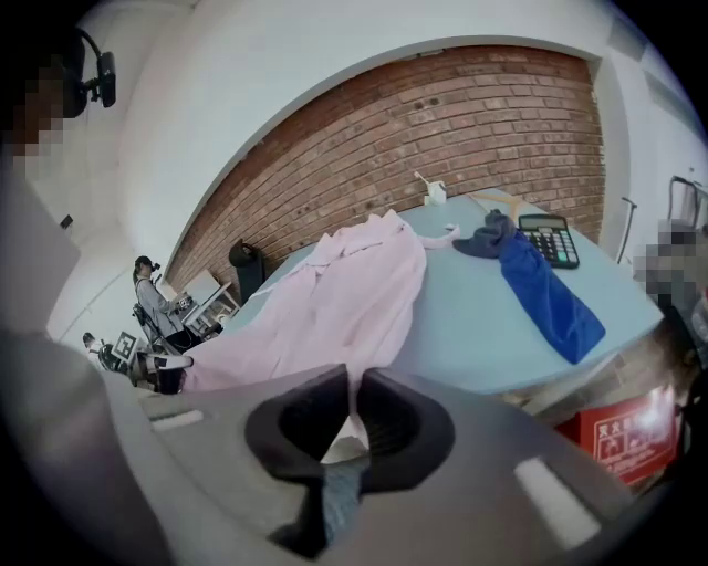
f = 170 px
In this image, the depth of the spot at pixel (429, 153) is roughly 60.1 centimetres.
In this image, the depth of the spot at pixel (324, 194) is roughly 82.4 centimetres.
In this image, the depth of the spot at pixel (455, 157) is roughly 58.2 centimetres.
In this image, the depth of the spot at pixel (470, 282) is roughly 27.4 centimetres.
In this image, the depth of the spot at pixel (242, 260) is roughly 102.2 centimetres.
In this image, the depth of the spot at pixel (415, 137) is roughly 57.4 centimetres.
